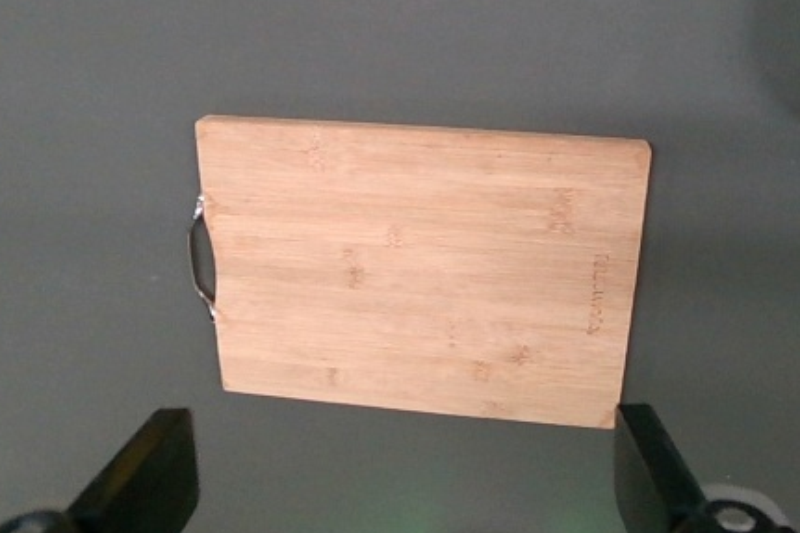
(1) How far are the gripper fingertips from the board at [407, 266]? In inches, please. No need to be exact.
Solution: 15 inches.
